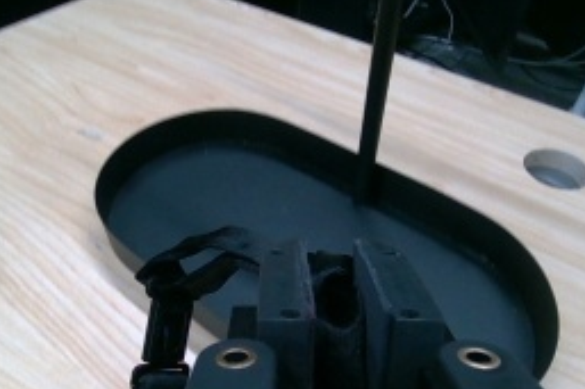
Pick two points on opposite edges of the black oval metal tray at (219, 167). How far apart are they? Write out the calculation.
Real size ≈ 28.2 cm
Edges: (103, 168), (546, 283)
Size in the image = √((546 - 103)² + (283 - 168)²) = 458 px
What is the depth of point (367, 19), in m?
1.555
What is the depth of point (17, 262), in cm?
31.1
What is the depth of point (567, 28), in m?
1.642
